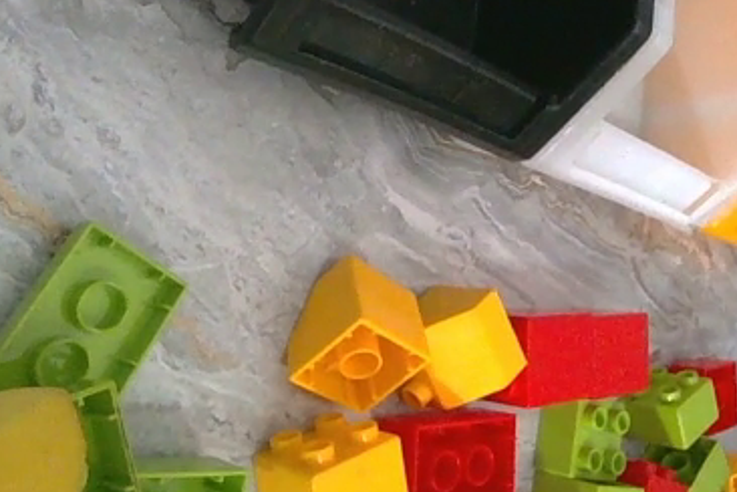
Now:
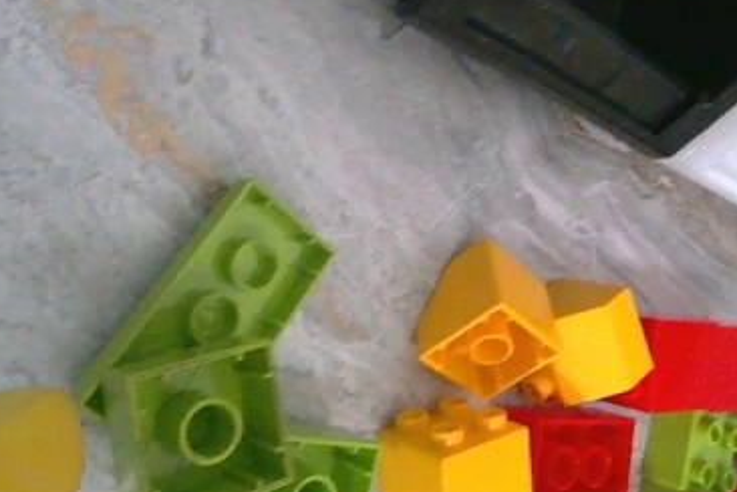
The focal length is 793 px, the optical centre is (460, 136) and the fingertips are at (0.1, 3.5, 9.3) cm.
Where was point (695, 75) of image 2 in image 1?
[544, 79]
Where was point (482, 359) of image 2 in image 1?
[353, 374]
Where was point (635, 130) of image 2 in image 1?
[489, 136]
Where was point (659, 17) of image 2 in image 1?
[511, 24]
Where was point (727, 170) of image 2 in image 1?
[589, 166]
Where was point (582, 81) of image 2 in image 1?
[431, 95]
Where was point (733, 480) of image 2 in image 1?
[622, 462]
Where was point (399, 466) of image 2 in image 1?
[274, 489]
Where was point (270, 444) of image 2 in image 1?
[120, 484]
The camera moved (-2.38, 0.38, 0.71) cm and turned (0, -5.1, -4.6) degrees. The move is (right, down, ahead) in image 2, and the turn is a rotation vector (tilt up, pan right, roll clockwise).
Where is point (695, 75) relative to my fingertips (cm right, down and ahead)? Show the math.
In image 1: (544, 79)
Lens distortion: small
Without the rotation = (544, 79) rotated by (0, 5.1, 4.6) degrees = (621, 88)
Shift in x = 621 - 695 = -74 px
Pixels from centre = 621 - 460 = 161 px
Depth = (focal length * move right - pixels from centre * move ahead) / shift = (793 * (-2.38) - 161 * 0.71) / (-74) = (-1887.34 - 114.31) / (-74) = -2001.65 / (-74) = 27.0 cm
Right of the camera = (x - centre x) * depth / focal length = (695 - 460) * 27.0 / 793 = 8.0 cm
Down from the camera = (y - centre y) * depth / focal length = (75 - 136) * 27.0 / 793 = -2.1 cm
From the fingertips = (right, down, depth) - fingertips = (8.0, -2.1, 27.0) - (0.1, 3.5, 9.3) = (7.9, -5.6, 17.7) cm
Between the fingers? no
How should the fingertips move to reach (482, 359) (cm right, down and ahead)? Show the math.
In image 1: (353, 374)
Lens distortion: small
Without the rotation = (353, 374) rotated by (0, 5.1, 4.6) degrees = (406, 365)
Shift in x = 406 - 482 = -76 px
Pixels from centre = 406 - 460 = -54 px
Depth = (focal length * move right - pixels from centre * move ahead) / shift = (793 * (-2.38) - (-54) * 0.71) / (-76) = (-1887.34 - (-38.34)) / (-76) = -1849 / (-76) = 24.3 cm
Right of the camera = (x - centre x) * depth / focal length = (482 - 460) * 24.3 / 793 = 0.7 cm
Down from the camera = (y - centre y) * depth / focal length = (359 - 136) * 24.3 / 793 = 6.8 cm
From the fingertips = (right, down, depth) - fingertips = (0.7, 6.8, 24.3) - (0.1, 3.5, 9.3) = (0.6, 3.3, 15.0) cm
Between the fingers? no
